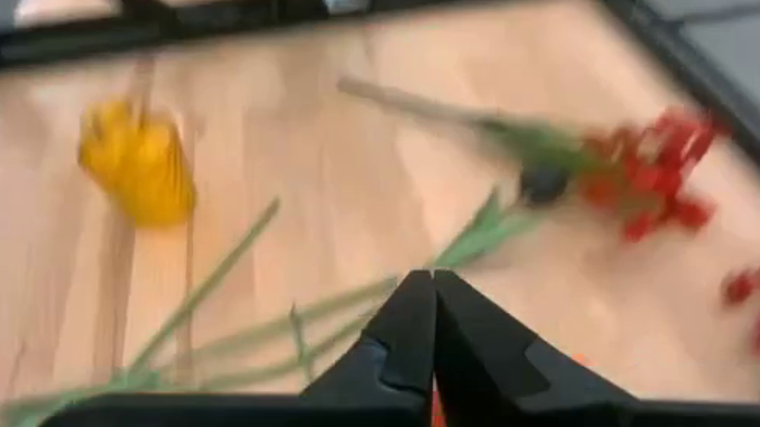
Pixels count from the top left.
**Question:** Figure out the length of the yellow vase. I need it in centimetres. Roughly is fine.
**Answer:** around 10 centimeters

